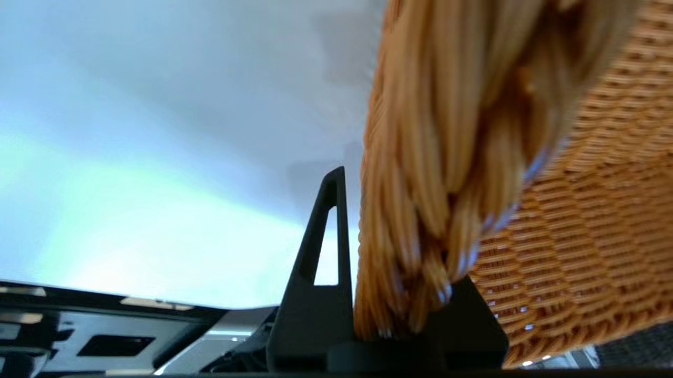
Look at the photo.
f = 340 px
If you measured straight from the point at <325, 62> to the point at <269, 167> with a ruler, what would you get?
60 mm
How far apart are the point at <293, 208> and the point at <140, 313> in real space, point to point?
195 mm
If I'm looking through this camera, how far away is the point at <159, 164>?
150 mm
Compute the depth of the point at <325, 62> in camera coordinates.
130 mm
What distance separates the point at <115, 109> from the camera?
127 mm
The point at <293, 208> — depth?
193 mm
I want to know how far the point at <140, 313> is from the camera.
285 mm
